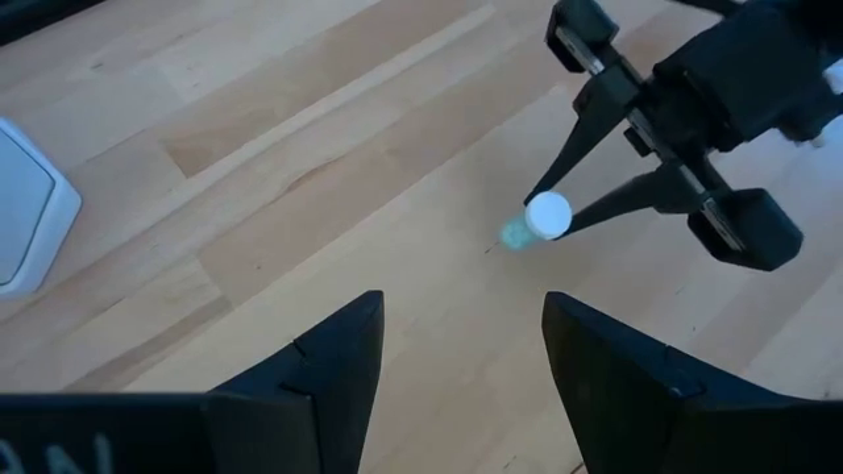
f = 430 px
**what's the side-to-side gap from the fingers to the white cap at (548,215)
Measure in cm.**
6.2 cm to the right

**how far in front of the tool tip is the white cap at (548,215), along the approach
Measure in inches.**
~5.8 in

